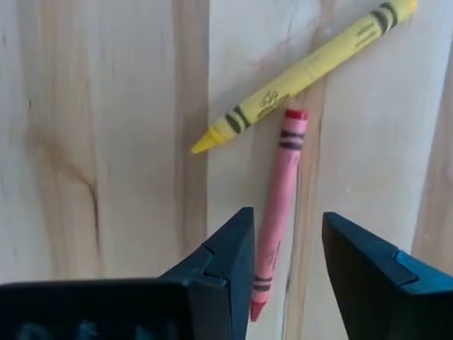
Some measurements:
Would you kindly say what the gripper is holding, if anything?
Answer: Nothing yet; its jaws are open
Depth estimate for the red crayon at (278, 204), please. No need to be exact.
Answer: Around 0.12 m.
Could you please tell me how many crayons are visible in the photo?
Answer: There are two crayons.
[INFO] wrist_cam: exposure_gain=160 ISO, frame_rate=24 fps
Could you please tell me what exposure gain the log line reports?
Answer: The exposure gain is 160 ISO.
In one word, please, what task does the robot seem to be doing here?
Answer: Picking
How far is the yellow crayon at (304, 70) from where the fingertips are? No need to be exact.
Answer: Around 0.05 m.
